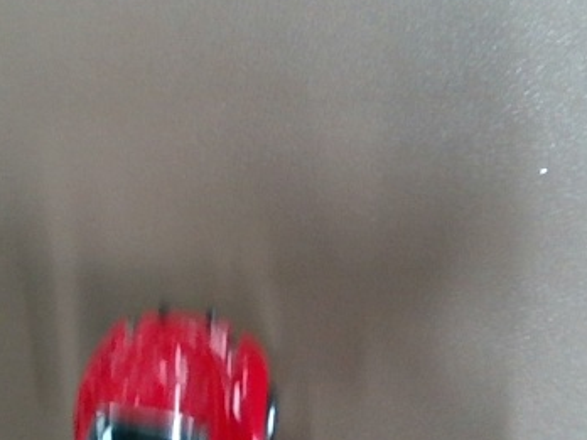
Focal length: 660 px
(1) please estimate depth for the spot at <183, 258>
Solution: approximately 15.9 centimetres
(2) How far from the camera would you say the spot at <334, 209> is?
Solution: approximately 15.3 centimetres
(3) Is the camera more than 29 centimetres away from the spot at <405, 221>? Write 1 for yes and 0 for no.
Solution: 0
(4) How far from the camera would you say the spot at <76, 364> is?
Solution: approximately 16.9 centimetres
(5) Find the distance between the spot at <307, 4> and the camera.
Solution: approximately 14.7 centimetres
(6) I'd like the distance from the camera to the spot at <167, 17>.
Solution: approximately 15.2 centimetres
(7) Is the spot at <226, 34> less than 7 centimetres out from the lens? Write 1 for yes and 0 for no.
Solution: 0
